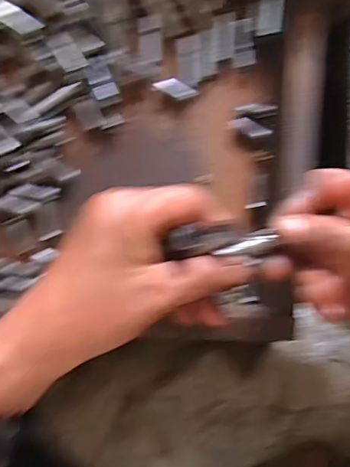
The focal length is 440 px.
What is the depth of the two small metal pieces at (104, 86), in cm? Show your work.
Edge pixels: (91, 60), (112, 104)
Actual size ≈ 3.5 cm
Size in the image = √((112 − 91)² + (104 − 60)²) = 49 px
Distance = focal length × actual size / size in the image = 440 × 3.5 / 49 = 31.4 cm
